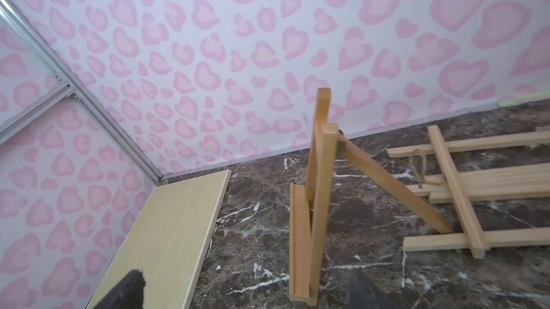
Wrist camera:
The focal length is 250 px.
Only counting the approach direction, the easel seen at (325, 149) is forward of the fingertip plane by 6.2 inches.
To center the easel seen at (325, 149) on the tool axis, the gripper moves 3.2 inches right and 1.2 inches down.
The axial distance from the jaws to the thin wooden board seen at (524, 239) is 6.3 inches.
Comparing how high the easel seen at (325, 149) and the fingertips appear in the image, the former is higher.
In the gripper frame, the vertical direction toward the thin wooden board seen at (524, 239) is down.
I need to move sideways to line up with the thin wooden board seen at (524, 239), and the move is 13.3 inches right.
